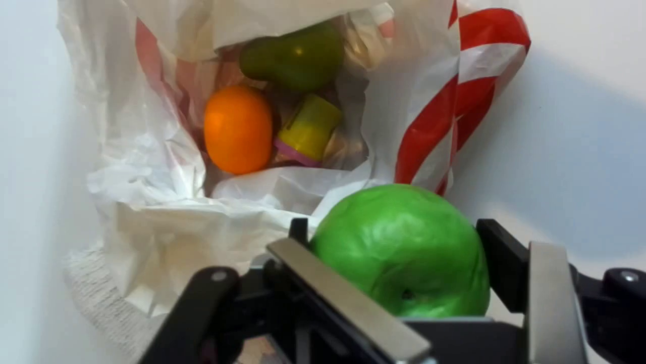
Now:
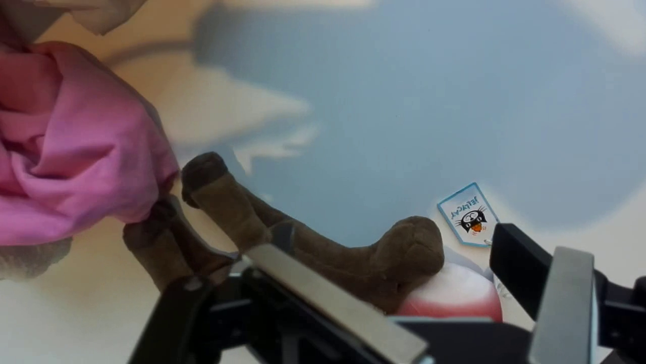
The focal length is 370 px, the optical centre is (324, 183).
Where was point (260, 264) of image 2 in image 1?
on the gripper
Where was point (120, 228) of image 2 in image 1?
out of view
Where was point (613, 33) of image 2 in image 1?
out of view
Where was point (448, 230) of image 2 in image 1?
out of view
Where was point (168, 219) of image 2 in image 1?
out of view
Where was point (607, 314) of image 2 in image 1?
on the gripper
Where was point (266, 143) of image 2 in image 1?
hidden
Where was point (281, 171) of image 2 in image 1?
hidden
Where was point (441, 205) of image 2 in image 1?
out of view
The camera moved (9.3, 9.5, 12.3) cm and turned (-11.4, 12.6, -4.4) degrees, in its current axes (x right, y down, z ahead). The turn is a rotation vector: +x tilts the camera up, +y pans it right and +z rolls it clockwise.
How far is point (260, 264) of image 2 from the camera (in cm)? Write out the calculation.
Match in image 1: it moves with the camera, so can't triangulate
Depth ≈ 11.4 cm
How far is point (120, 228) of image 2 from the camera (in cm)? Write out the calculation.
Match in image 1: out of view, so can't triangulate
Depth ≈ 31.0 cm
